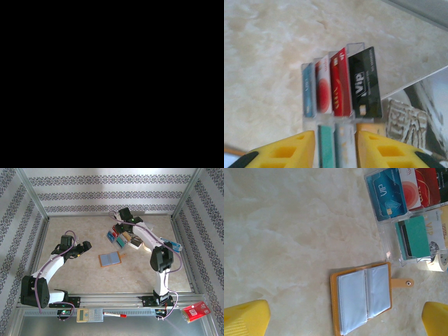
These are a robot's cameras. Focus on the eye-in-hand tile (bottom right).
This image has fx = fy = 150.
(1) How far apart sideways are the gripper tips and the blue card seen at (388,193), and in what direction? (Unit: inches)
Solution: right 3.1
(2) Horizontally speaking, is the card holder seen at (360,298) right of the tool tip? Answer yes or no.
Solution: yes
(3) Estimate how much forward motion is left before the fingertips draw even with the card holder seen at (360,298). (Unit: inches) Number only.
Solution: 5.4
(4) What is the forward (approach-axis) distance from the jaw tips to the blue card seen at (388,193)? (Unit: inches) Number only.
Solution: 9.4
